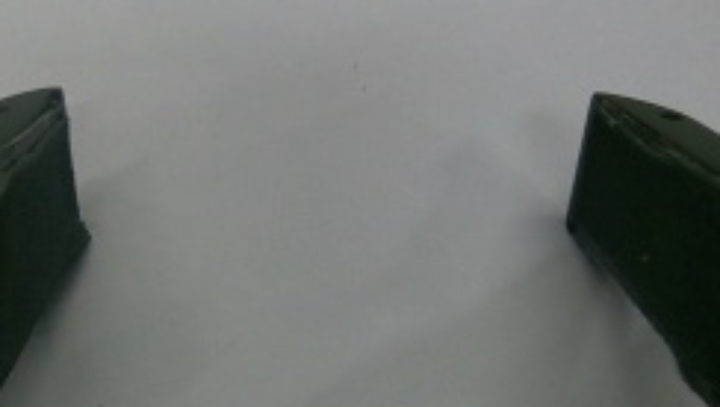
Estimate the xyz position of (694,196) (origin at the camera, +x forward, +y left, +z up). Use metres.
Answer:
(0.076, -0.037, 0.001)

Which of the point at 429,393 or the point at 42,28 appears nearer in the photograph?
the point at 429,393

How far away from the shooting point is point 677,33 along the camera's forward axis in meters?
0.137

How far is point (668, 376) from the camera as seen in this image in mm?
102

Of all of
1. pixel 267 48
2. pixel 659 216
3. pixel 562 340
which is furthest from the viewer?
pixel 267 48

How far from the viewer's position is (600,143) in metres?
0.089

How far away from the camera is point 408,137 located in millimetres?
117

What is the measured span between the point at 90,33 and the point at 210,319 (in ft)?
0.210

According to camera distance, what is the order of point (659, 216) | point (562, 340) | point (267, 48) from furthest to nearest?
point (267, 48) → point (562, 340) → point (659, 216)

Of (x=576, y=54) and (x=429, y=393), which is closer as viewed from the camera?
(x=429, y=393)

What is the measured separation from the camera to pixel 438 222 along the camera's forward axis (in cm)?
10.9

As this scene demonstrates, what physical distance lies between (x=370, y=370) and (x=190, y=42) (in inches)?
2.76

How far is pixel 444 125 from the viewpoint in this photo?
0.119 meters

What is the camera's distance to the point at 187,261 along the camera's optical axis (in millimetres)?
100

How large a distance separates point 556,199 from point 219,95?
6.2cm

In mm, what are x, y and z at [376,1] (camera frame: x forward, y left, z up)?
(132, -3, 42)

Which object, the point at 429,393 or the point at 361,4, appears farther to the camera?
the point at 361,4

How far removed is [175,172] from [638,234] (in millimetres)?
70

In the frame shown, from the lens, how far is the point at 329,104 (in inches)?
4.64

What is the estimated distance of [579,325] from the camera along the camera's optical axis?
0.341 ft

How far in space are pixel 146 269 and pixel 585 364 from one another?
0.222 ft

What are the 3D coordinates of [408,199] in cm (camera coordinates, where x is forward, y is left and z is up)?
(11.0, -0.8, 0.1)
